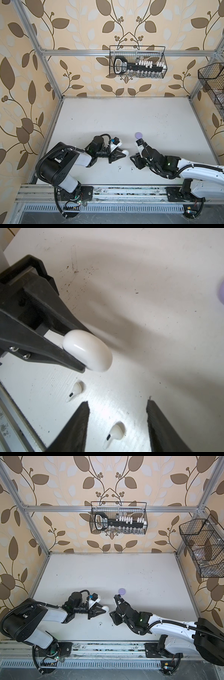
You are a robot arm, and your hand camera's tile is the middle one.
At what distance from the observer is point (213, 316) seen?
0.533 feet

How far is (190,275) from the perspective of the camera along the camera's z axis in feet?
0.614

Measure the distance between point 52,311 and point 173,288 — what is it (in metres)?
0.175

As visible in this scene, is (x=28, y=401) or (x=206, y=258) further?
(x=28, y=401)

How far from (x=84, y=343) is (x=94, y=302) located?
15.1 centimetres

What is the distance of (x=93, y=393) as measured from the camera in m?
0.189

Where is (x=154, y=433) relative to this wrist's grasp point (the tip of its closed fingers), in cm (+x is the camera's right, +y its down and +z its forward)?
(2.2, 0.5, -1.8)

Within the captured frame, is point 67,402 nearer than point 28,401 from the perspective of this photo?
Yes

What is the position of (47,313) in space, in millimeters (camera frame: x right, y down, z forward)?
(-60, -23, 119)

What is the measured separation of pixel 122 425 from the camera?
0.539ft

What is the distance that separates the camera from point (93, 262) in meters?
0.266

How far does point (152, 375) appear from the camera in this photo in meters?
0.168

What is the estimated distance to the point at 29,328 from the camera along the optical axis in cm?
10.0

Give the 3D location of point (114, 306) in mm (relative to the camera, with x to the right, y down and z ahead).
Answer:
(5, -55, 217)

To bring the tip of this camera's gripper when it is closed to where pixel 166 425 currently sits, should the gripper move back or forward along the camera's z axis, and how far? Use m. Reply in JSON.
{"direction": "back", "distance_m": 0.025}

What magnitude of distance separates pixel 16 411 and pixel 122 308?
24.9 cm

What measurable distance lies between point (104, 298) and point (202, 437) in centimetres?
22.4

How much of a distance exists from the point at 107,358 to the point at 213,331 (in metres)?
0.146

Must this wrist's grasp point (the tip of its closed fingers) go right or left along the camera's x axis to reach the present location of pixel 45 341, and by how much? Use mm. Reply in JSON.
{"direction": "left", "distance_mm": 57}

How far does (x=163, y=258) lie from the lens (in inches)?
8.31

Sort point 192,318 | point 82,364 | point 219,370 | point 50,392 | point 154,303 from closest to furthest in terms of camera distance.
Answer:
point 82,364, point 219,370, point 192,318, point 154,303, point 50,392

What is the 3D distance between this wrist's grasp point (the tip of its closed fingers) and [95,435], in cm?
10.8

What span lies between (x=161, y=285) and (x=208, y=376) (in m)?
0.138

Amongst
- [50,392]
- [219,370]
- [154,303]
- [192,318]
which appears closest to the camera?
[219,370]

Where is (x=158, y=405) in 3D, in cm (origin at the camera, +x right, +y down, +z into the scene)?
(5.9, 7.6, 15.7)

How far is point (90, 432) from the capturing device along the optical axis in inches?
6.93

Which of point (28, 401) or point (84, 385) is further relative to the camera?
point (28, 401)
